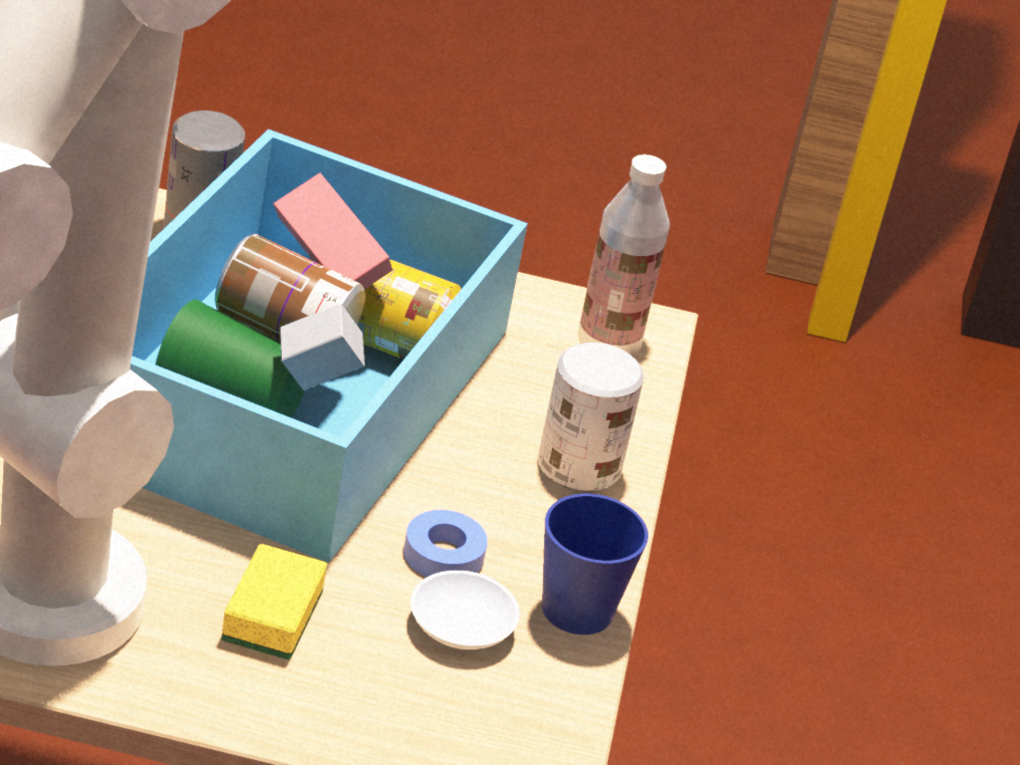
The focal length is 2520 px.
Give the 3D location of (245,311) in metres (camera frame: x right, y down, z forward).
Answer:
(-0.223, -0.060, 2.128)

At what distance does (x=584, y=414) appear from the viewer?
83.00 inches

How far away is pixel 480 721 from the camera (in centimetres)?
192.0

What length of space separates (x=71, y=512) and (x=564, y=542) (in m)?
0.425

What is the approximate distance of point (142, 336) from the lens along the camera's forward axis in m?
2.179

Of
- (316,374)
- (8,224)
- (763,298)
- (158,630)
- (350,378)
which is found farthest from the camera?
(763,298)

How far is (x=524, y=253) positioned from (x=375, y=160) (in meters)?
0.314

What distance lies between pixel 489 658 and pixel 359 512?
18.0cm

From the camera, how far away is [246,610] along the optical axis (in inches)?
76.01

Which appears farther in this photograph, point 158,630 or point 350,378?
point 350,378

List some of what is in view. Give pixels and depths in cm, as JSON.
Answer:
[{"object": "cup", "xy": [228, 359], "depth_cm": 209.9}]

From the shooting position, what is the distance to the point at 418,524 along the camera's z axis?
2.063 metres

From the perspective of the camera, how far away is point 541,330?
234.1 centimetres

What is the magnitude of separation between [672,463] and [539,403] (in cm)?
124.8

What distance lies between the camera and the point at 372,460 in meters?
2.050

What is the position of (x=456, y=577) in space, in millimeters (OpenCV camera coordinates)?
(-43, 156, 2020)

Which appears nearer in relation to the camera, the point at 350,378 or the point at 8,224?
the point at 8,224

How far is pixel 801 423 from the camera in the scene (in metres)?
3.600
